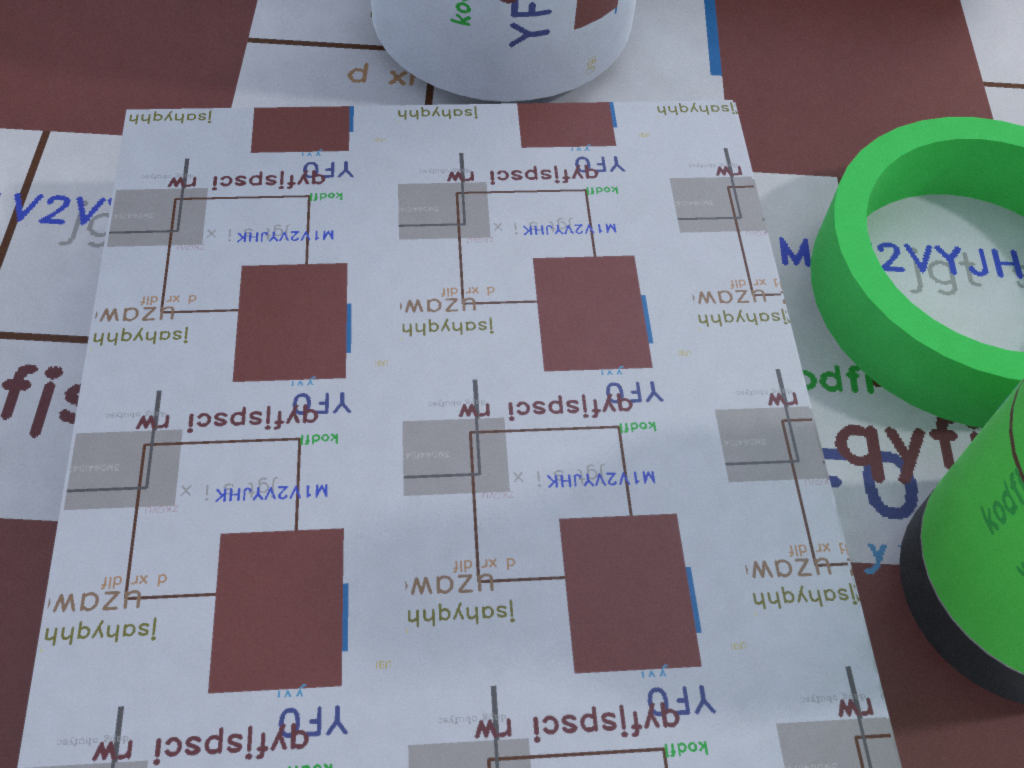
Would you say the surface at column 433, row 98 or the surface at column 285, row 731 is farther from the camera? surface at column 433, row 98
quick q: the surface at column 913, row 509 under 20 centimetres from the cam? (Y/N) N.
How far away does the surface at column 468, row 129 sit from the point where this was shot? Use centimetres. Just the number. 30.2
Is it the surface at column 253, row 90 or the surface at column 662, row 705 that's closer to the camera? surface at column 662, row 705
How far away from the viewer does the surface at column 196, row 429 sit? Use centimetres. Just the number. 24.8
